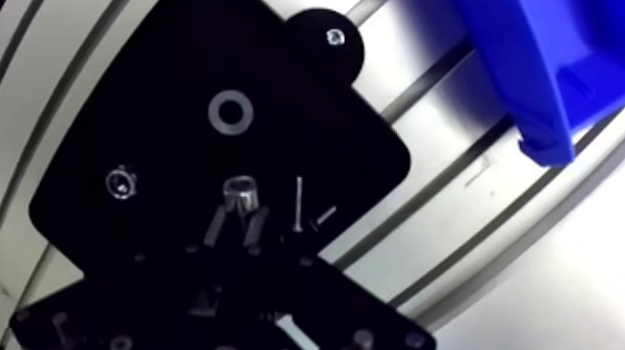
depth of the spot at pixel [9, 348] ... 295 mm
which nearer the spot at pixel [450, 304] vs the spot at pixel [14, 34] ... the spot at pixel [14, 34]
the spot at pixel [30, 298] camera depth ... 266 mm
the spot at pixel [450, 189] depth ... 223 mm
spatial distance the spot at pixel [450, 189] to the spot at pixel [30, 298] ... 338 mm
